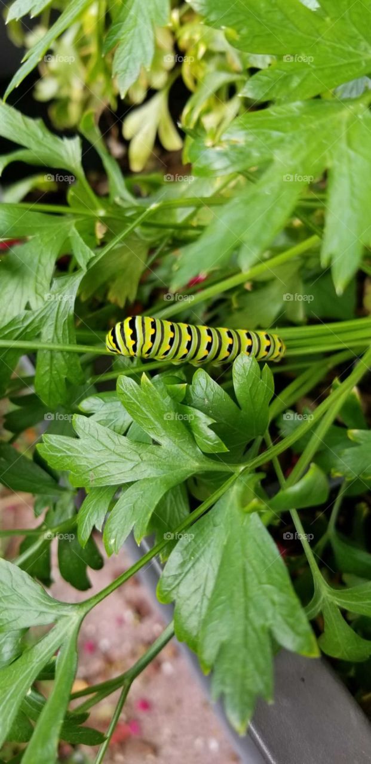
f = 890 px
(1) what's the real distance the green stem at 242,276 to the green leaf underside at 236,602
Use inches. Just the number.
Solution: 3.9
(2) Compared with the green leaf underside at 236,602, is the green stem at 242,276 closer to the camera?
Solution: No
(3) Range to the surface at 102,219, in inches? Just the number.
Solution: 9.3
